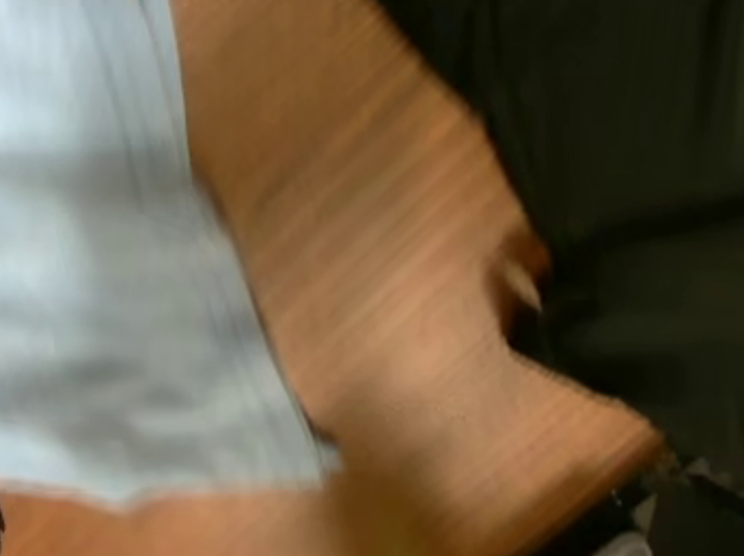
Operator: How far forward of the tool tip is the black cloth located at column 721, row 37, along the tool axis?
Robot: Approx. 18.0 cm.
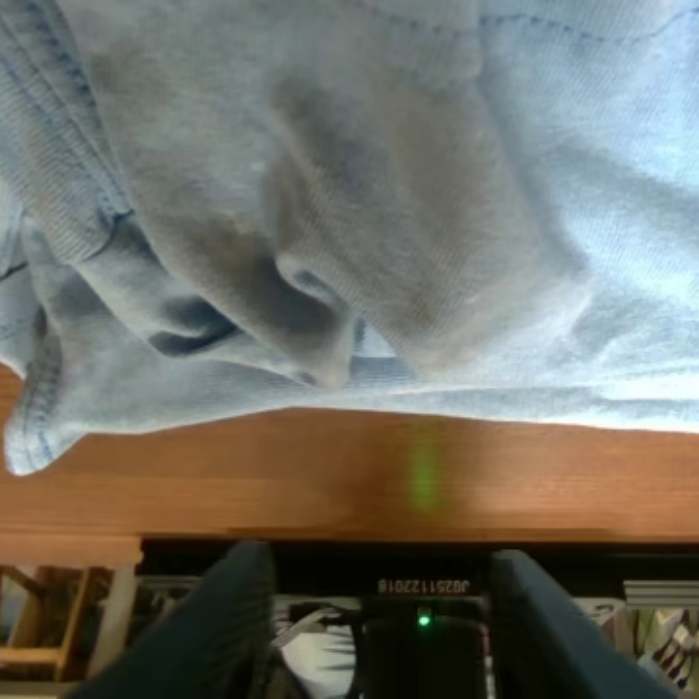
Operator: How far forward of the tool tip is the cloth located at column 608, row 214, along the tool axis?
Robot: Approx. 5.5 cm.
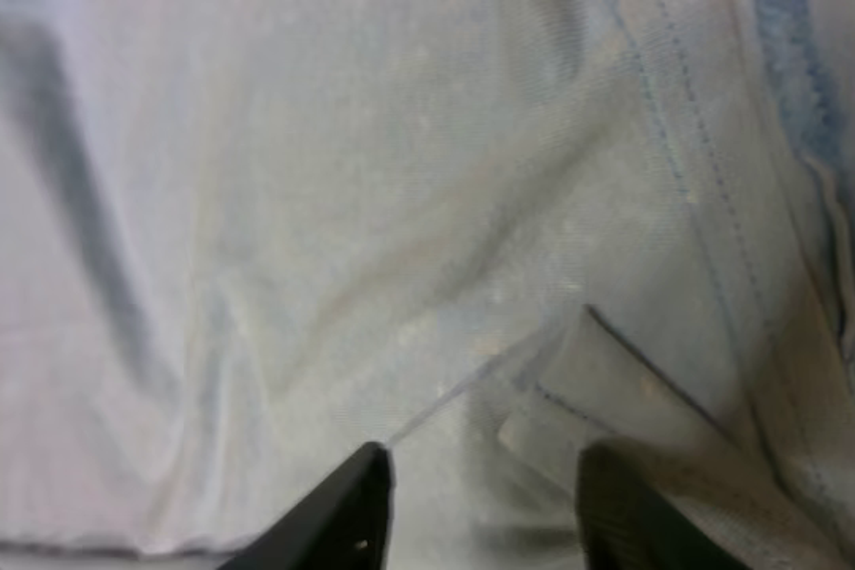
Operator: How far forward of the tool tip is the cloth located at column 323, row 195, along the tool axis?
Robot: Approx. 6.4 cm.
